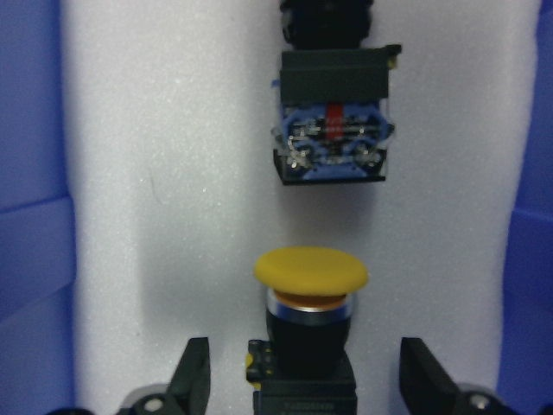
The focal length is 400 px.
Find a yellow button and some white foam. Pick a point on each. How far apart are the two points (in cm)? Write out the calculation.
Yellow button: pixel (295, 270), depth ~ 13.6 cm
White foam: pixel (181, 199), depth ~ 15.2 cm
Gap across the image ~ 4.9 cm
Depth gap = 15.2 - 13.6 = 1.6 cm
Straight-line distance = sqrt(gap across the image**2 + depth gap**2) = sqrt(4.9**2 + 1.6**2) = 5.2 cm
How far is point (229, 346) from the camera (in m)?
0.160
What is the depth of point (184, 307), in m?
0.158
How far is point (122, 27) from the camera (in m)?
0.142
